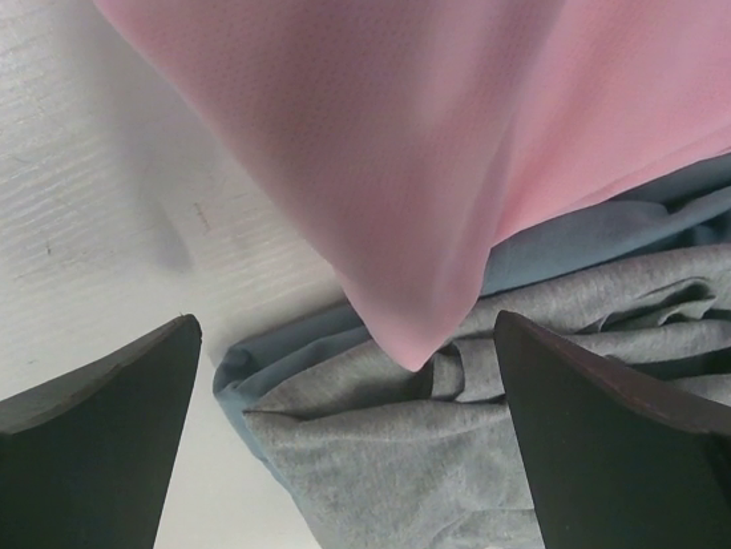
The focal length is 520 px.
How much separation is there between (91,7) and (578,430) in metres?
0.131

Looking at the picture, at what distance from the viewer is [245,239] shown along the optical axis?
6.36 inches

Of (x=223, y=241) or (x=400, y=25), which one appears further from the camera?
(x=223, y=241)

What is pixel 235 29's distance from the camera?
0.097 meters

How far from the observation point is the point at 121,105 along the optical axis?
0.122 metres

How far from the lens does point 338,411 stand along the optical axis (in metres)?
0.180

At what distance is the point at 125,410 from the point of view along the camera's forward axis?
0.102 m

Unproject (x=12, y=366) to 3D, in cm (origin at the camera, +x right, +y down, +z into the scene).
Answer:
(-11.5, 3.0, 16.4)

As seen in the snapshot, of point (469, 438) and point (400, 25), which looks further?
point (469, 438)

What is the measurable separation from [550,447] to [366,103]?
84 mm

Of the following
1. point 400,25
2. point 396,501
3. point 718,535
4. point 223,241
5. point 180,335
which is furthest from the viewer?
point 396,501

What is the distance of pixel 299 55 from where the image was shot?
0.335 ft

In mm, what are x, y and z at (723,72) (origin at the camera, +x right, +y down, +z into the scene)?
(98, -55, 143)

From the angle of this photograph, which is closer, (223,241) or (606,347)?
(223,241)

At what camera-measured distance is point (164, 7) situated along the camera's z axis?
3.64 inches

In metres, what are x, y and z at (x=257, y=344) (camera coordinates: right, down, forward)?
(-0.040, 0.026, 0.191)

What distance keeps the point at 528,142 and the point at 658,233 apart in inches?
2.76

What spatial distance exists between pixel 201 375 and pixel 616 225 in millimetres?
161

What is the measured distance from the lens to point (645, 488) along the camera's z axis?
0.077 m

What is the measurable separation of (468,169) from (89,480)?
106 mm

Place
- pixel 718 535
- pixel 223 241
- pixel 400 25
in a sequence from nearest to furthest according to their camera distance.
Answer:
pixel 718 535, pixel 400 25, pixel 223 241

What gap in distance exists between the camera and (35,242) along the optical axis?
13.8cm

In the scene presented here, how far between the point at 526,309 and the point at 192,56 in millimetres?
132
